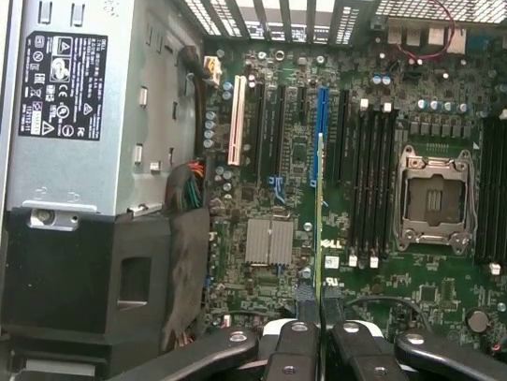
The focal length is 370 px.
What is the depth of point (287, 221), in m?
0.363
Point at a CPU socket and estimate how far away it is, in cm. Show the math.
Pixel: (435, 194)
Edge pixels: (432, 243), (435, 157)
Size in the image = √((435 − 432)² + (243 − 157)²) = 86 px
Actual size ≈ 8.4 cm
Distance from the camera = focal length × actual size ÷ size in the image = 370 × 8.4 ÷ 86 = 36.1 cm
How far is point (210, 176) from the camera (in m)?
0.354
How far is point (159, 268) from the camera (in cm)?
24.2
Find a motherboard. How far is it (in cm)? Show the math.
Pixel: (398, 119)
Edge pixels: (207, 181), (482, 190)
Size in the image = √((482 − 207)² + (190 − 181)²) = 275 px
Actual size ≈ 26.9 cm
Distance from the camera = focal length × actual size ÷ size in the image = 370 × 26.9 ÷ 275 = 36.2 cm
